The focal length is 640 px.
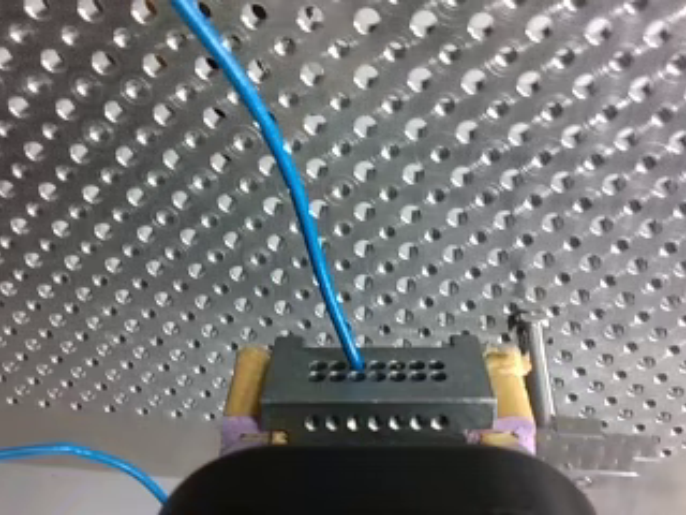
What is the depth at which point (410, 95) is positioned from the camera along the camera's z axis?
24.5cm

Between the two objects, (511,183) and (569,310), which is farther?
(569,310)

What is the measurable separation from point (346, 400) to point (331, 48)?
0.161m

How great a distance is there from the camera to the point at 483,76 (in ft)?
0.777

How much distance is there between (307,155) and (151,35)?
0.072 m

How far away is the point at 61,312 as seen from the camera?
0.341 meters

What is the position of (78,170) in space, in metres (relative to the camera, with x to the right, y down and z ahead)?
(-0.113, -0.037, 0.285)

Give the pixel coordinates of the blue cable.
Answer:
[288, 183]

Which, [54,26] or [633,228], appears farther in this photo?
[633,228]

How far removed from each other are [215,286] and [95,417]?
0.462 feet

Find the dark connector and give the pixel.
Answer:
(376, 376)

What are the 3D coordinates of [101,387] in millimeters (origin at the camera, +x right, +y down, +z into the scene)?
(-139, 75, 378)

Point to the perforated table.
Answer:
[612, 162]

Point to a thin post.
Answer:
[534, 359]

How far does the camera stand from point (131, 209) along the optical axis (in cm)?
29.4

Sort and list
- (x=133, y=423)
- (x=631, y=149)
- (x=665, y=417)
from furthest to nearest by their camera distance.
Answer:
(x=133, y=423) → (x=665, y=417) → (x=631, y=149)

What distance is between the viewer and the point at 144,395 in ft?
1.232

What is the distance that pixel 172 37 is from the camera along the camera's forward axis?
0.244 m

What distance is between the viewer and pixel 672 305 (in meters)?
0.291

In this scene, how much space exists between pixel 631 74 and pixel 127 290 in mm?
248

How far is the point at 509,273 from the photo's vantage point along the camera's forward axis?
11.42 inches
